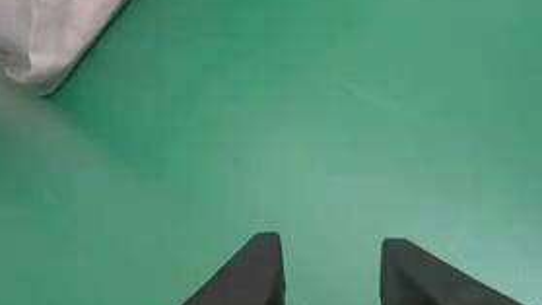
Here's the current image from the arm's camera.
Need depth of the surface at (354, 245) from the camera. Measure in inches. about 7.0 inches
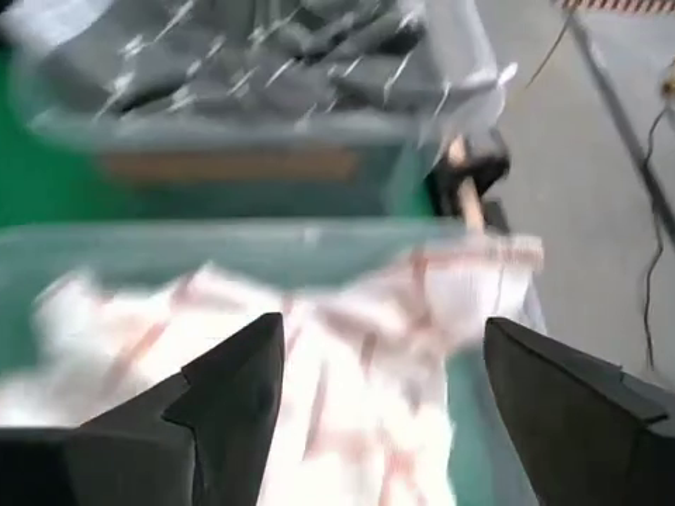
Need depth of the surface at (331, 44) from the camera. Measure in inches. about 10.1 inches
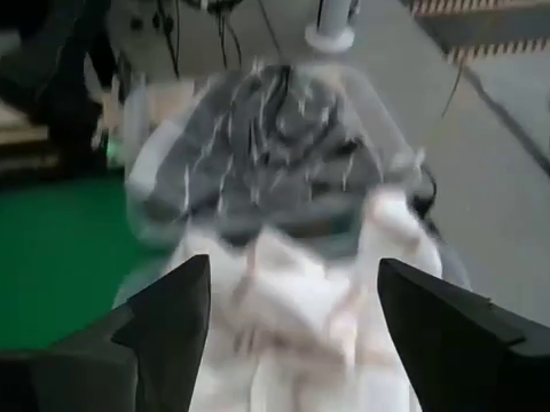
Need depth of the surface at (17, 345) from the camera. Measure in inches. about 14.3 inches
